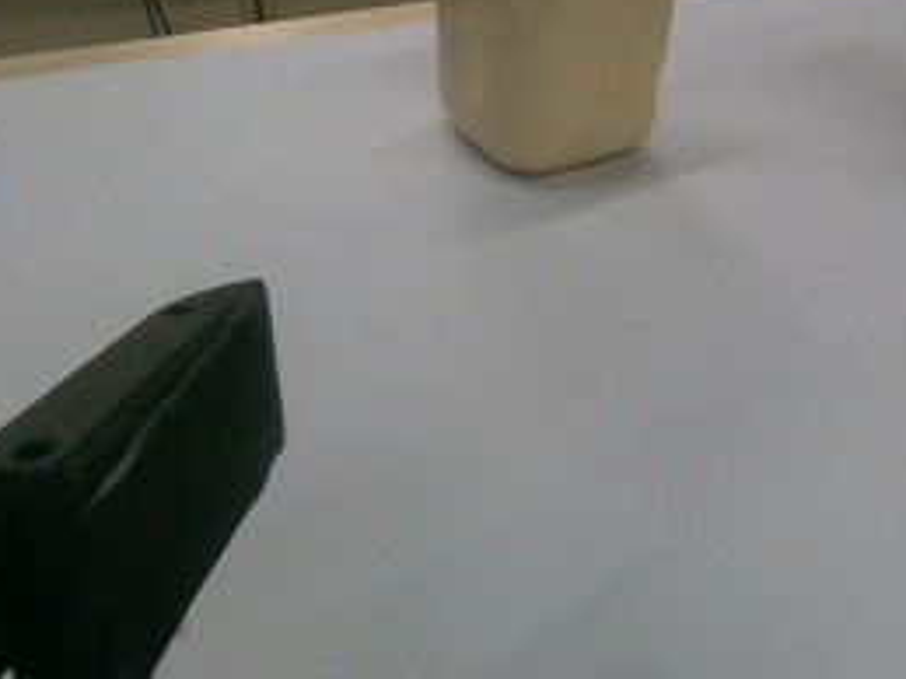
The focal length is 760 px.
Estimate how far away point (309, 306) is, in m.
0.250
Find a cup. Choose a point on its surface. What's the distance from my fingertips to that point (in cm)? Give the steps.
Where the fingertips would meet: at (618, 309), depth ≈ 11.4 cm
Cup: at (564, 8), depth ≈ 27.9 cm
Forward = object depth − fingertip depth = 27.9 − 11.4 = 16.5 cm
Right of the fingertips ≈ -0.6 cm
Down from the fingertips ≈ -10.0 cm
Total distance = √(forward² + right² + down²) = √(16.5² + (-0.6)² + (-10.0)²) = 19.3 cm
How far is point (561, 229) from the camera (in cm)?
29.6
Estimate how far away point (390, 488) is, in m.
0.194
